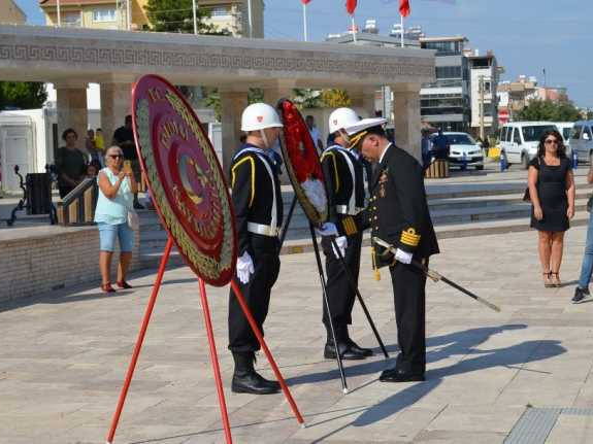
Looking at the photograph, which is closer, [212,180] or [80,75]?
[212,180]

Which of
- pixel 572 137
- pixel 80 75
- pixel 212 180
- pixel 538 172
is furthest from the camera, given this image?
pixel 572 137

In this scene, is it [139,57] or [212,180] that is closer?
[212,180]

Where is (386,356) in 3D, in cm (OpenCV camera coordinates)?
(69, 103, 880)

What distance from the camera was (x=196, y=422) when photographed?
688 centimetres

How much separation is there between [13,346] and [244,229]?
325 cm

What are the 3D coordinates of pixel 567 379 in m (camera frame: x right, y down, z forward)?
(1.83, 1.07, 7.76)

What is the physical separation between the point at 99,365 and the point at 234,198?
207 cm

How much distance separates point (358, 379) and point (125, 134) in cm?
1208

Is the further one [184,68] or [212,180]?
[184,68]

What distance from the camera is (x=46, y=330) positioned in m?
10.7

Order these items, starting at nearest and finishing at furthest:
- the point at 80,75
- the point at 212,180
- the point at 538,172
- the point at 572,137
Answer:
the point at 212,180 < the point at 538,172 < the point at 80,75 < the point at 572,137

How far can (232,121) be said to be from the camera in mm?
29123

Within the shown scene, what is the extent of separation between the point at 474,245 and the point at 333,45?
11.4 m

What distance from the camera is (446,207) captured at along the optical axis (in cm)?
2253

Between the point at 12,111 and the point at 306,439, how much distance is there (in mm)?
30019

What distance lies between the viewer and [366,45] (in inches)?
1175

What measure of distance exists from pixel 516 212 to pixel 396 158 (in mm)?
15214

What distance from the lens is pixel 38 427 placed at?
269 inches

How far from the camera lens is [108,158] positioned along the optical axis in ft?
42.4

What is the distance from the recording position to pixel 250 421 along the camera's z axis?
688 cm

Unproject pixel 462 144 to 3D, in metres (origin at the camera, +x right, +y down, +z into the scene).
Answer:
(5.80, -2.70, 40.13)

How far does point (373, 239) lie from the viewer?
26.5ft
